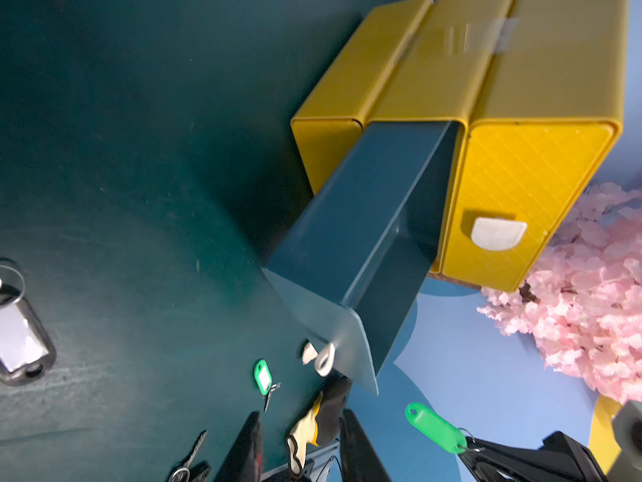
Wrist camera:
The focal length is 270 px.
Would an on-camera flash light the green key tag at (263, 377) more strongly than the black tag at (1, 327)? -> No.
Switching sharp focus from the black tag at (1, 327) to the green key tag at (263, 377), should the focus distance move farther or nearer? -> Farther.
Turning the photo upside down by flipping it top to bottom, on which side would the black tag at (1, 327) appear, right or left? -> Left.
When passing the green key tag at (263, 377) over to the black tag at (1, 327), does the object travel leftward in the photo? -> Yes.
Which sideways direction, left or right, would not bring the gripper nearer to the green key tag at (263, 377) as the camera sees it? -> Right.
